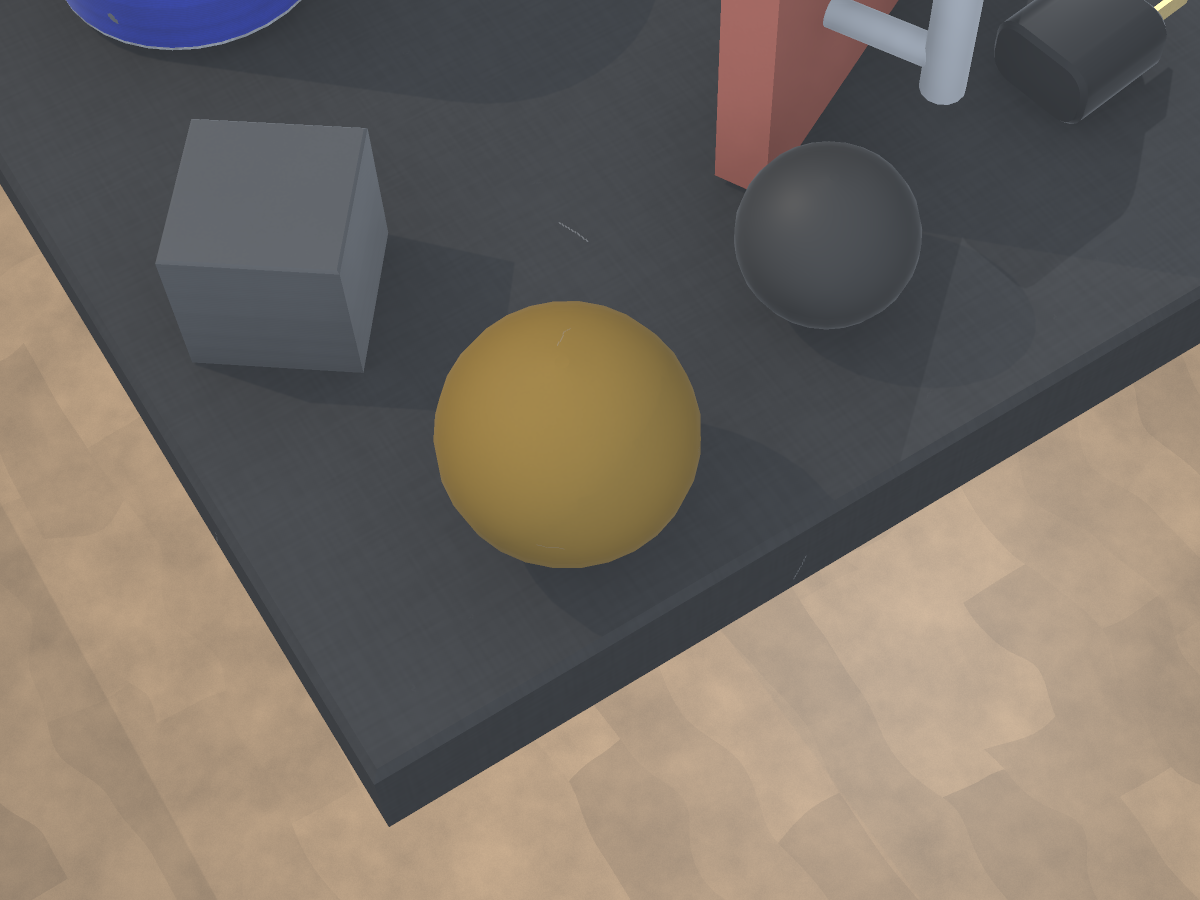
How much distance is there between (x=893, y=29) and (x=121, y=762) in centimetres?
104.9

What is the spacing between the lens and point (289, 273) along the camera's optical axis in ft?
1.41

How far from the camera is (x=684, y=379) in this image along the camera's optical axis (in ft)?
1.35

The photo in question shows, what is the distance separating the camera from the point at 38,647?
141.8 centimetres

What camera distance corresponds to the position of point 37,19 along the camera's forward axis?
0.52m

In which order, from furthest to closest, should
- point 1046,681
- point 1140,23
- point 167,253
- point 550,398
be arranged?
point 1046,681, point 1140,23, point 167,253, point 550,398

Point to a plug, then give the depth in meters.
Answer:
[1080, 50], 0.480 meters

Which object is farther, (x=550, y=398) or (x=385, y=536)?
(x=385, y=536)

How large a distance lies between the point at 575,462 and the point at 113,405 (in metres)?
1.19

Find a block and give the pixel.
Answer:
[275,245]

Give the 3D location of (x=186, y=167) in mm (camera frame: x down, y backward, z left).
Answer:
(-63, -443, 93)

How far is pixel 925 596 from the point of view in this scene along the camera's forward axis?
1.42 metres

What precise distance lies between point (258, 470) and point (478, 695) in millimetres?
76

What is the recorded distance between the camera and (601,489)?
0.39 m

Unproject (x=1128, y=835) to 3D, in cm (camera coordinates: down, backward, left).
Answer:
(25.9, -132.6, -35.5)

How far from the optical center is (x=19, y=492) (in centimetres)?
148.3

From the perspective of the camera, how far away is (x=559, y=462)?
39.2 centimetres

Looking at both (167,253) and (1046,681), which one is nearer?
(167,253)

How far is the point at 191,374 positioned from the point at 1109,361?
0.711 ft
